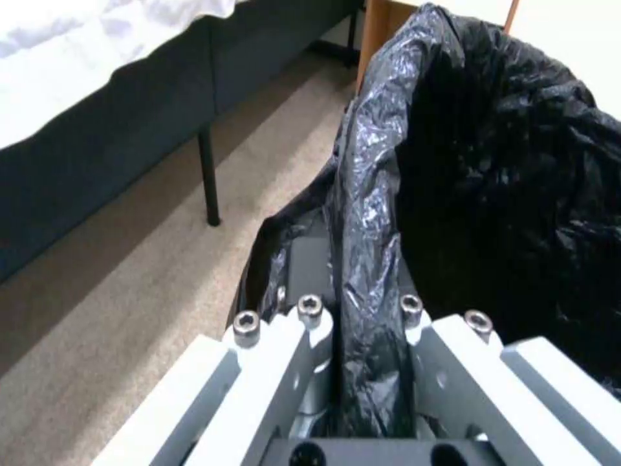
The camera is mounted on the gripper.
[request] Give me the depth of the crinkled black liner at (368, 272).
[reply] around 9.2 centimetres
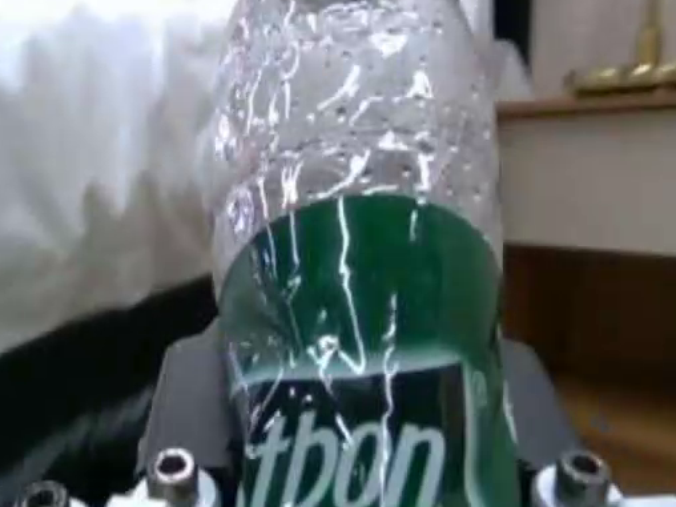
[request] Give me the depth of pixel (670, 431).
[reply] around 99.2 centimetres
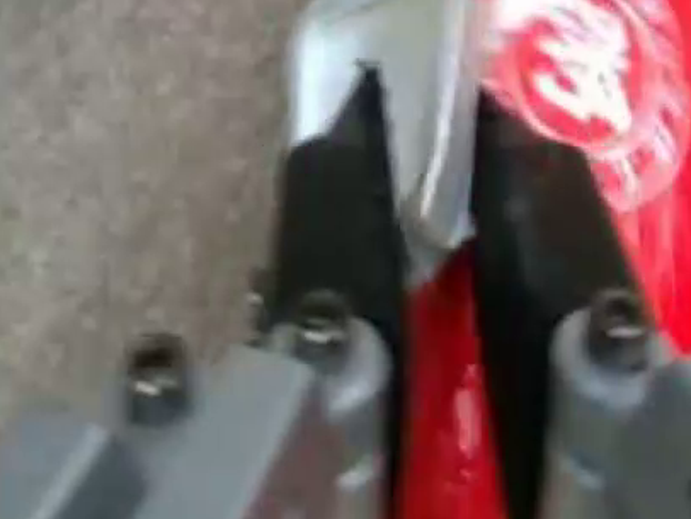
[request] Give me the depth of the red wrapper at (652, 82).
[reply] around 14.8 centimetres
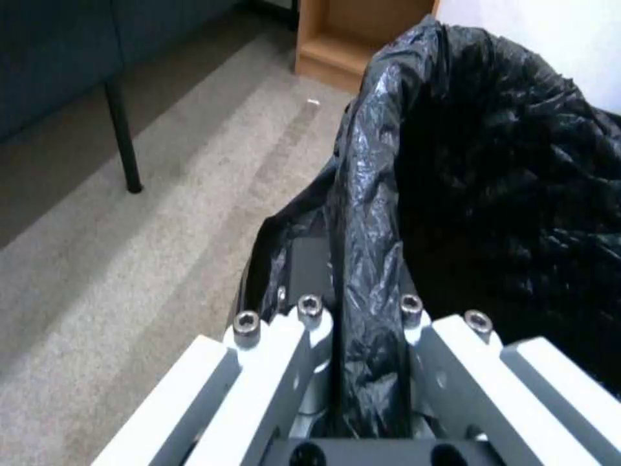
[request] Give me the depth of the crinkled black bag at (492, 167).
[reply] around 18.6 centimetres
